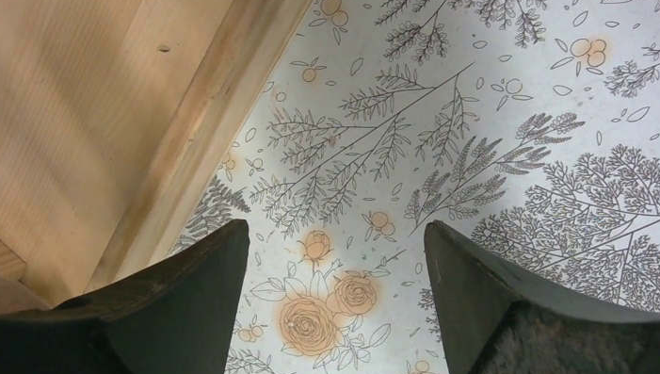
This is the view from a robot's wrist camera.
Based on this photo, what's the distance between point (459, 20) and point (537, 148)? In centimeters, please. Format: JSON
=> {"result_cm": 8.2}
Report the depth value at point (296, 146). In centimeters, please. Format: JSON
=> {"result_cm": 25.5}
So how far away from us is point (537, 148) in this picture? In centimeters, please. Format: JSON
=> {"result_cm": 21.9}
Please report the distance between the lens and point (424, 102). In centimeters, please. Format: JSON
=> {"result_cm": 23.0}
